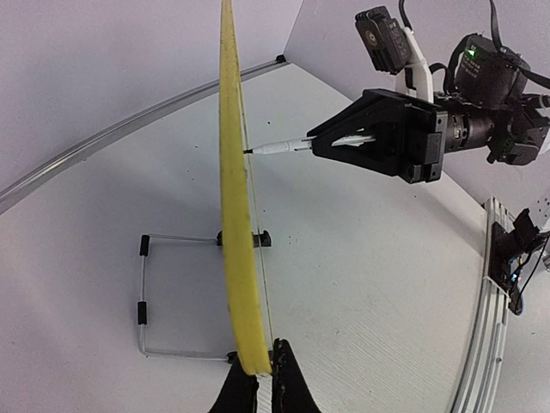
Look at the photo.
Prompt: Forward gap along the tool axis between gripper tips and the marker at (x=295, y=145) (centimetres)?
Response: About 17.0 centimetres.

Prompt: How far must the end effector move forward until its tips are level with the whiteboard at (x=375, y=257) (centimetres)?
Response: About 30.7 centimetres.

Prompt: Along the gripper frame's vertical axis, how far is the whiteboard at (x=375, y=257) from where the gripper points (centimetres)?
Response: 19.1 centimetres down.

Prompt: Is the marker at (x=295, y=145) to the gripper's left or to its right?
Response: Right.

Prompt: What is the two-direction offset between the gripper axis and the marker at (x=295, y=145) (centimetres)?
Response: 2.1 centimetres to the right, 2.7 centimetres up.

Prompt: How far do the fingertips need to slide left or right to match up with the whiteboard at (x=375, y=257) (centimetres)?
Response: 17.5 centimetres to the right.

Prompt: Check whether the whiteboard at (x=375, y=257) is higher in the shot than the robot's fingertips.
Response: Yes.

